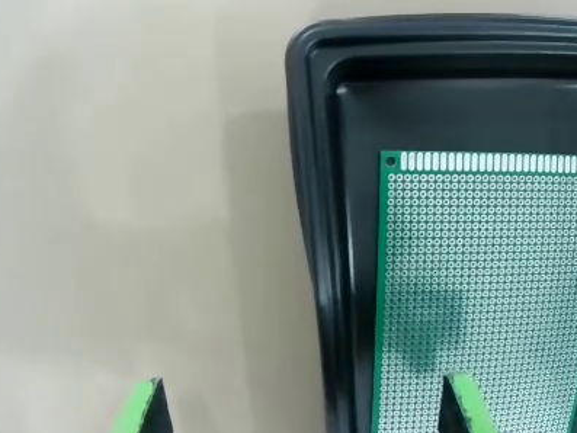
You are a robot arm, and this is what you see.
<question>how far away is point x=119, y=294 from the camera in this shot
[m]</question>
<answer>About 0.17 meters</answer>
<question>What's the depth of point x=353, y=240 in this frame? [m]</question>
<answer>About 0.16 meters</answer>
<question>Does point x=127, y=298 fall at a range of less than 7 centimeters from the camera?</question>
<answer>No</answer>
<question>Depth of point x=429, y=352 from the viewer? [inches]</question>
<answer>About 7 inches</answer>
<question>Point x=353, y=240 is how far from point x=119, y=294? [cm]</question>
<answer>About 8 centimeters</answer>
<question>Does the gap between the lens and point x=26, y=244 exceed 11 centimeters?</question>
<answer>Yes</answer>
